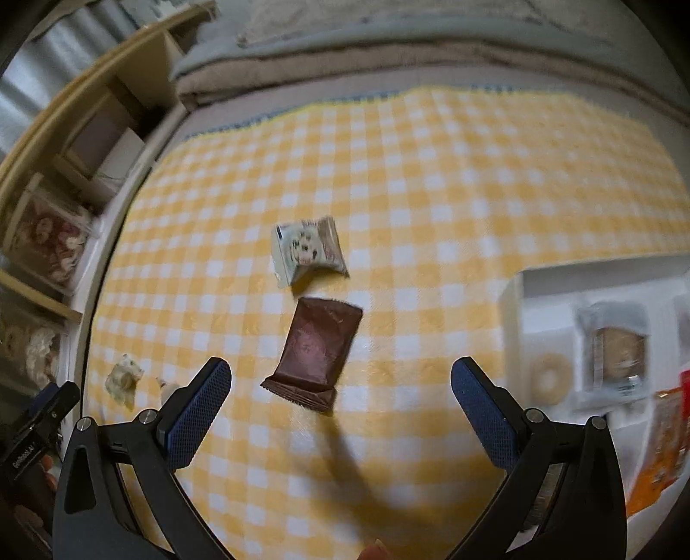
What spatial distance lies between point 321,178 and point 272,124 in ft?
0.59

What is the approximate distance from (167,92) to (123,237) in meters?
0.65

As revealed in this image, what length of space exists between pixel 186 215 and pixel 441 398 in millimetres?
369

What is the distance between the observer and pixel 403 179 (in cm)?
26.0

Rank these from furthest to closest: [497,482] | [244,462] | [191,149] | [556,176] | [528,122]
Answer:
[191,149] > [528,122] > [556,176] > [244,462] > [497,482]

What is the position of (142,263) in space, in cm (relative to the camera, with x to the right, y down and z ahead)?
(-27.5, -2.8, 29.6)

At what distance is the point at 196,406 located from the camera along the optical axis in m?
0.08

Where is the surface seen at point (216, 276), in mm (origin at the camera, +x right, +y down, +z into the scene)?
(-135, -9, 268)

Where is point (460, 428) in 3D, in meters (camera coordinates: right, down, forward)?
(0.090, 0.107, 0.161)

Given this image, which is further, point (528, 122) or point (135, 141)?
point (135, 141)

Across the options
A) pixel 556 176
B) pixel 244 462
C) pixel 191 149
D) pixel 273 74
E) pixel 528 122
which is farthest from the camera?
pixel 273 74

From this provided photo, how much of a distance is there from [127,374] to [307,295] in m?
0.24

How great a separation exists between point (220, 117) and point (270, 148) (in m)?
0.29

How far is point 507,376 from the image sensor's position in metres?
0.16

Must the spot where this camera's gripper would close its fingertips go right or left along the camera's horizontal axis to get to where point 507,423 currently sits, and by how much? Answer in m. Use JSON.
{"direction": "right", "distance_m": 0.050}

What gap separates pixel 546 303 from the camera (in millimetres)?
171

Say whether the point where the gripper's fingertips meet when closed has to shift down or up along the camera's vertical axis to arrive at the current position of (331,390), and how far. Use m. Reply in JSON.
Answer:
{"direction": "down", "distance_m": 0.045}

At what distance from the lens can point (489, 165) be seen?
0.24 m

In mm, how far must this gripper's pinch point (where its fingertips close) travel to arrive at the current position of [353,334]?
81

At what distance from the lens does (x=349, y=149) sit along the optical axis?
0.979ft

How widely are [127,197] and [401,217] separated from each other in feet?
1.79

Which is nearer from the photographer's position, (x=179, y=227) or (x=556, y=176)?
(x=556, y=176)

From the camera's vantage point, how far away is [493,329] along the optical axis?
0.18m

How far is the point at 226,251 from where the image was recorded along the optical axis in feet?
0.92

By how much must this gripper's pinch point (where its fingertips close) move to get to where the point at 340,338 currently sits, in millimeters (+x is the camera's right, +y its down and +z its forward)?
(0, 6, 76)

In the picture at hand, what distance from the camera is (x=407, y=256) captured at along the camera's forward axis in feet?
0.75

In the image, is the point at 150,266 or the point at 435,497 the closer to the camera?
the point at 435,497
